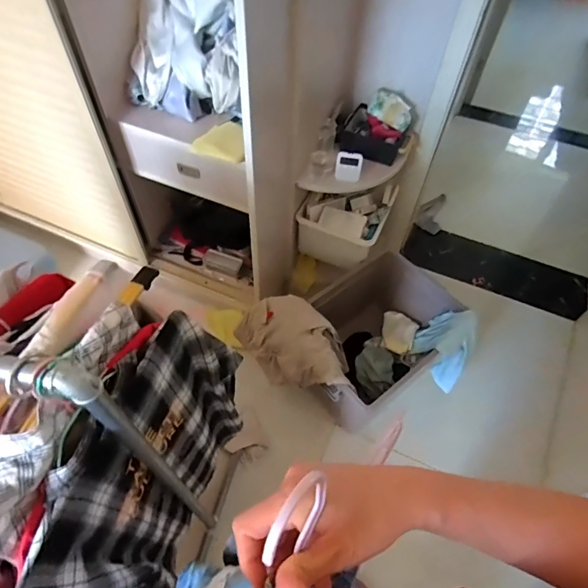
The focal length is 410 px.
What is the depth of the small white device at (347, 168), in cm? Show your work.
Endpoints: (351, 153), (346, 182)
Physical span ≈ 8.6 cm
Apparent span = √((351 - 346)² + (182 - 153)²) = 29 px
Distance from the camera = focal length × physical span / apparent span = 410 × 8.6 / 29 = 121.6 cm
